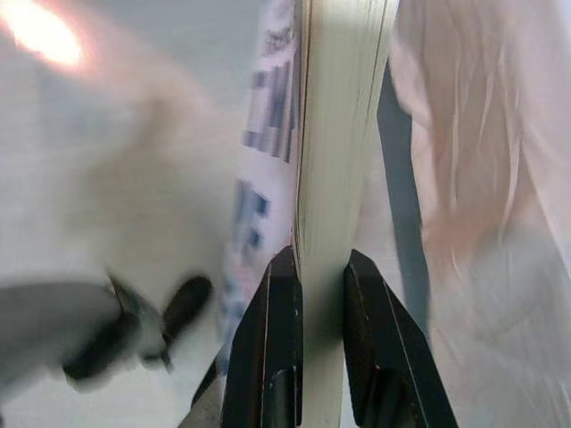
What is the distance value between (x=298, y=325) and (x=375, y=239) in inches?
22.12

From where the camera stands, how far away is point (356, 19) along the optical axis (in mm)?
76

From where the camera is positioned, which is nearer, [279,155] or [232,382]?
[232,382]

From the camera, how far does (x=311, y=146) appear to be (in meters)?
0.081

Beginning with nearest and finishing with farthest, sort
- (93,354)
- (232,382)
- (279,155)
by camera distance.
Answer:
(232,382), (279,155), (93,354)

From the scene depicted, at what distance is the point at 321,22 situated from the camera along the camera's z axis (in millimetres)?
75

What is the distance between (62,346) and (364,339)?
310 mm

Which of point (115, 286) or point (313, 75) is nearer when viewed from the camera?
point (313, 75)

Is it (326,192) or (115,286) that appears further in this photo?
(115,286)

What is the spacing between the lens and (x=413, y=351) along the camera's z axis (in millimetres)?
70

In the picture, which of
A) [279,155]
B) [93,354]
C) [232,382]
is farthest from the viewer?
[93,354]

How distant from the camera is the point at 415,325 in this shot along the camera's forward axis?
75 millimetres

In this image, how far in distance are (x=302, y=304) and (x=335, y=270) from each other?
1.3 centimetres

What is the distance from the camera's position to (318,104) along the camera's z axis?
0.079 metres

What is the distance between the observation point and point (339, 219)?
3.39 inches

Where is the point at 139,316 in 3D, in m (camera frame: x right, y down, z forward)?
(-0.143, 0.107, 0.359)

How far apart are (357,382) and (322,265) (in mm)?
26

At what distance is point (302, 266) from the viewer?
8.6cm

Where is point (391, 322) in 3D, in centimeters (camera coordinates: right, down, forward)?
(2.2, 2.3, 7.4)

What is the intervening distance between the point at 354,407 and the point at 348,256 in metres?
0.033

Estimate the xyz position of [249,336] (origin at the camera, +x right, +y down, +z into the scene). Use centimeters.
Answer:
(-0.7, 2.5, 7.1)

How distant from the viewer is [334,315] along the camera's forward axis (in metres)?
0.091
